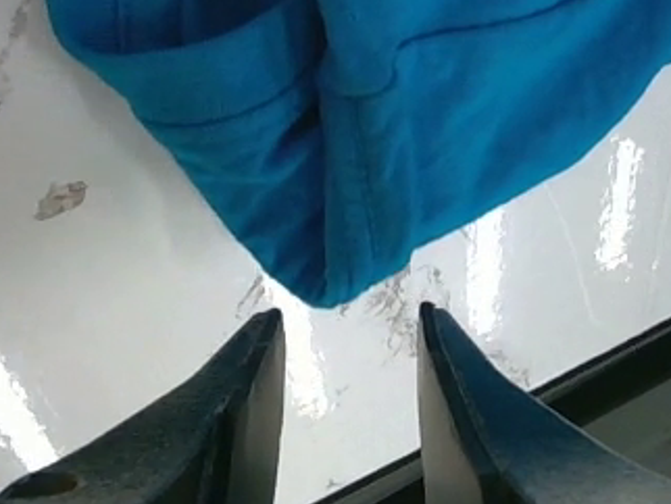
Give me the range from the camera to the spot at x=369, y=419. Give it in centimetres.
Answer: Approx. 24.9 cm.
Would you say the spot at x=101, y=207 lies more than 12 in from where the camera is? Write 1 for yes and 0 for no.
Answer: 0
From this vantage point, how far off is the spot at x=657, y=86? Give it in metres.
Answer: Approx. 0.221 m.
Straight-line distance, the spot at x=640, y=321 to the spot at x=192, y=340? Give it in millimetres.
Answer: Approx. 172 mm.
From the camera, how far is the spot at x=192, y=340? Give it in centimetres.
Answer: Approx. 19.7 cm.
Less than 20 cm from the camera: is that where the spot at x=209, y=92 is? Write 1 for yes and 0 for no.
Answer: 1
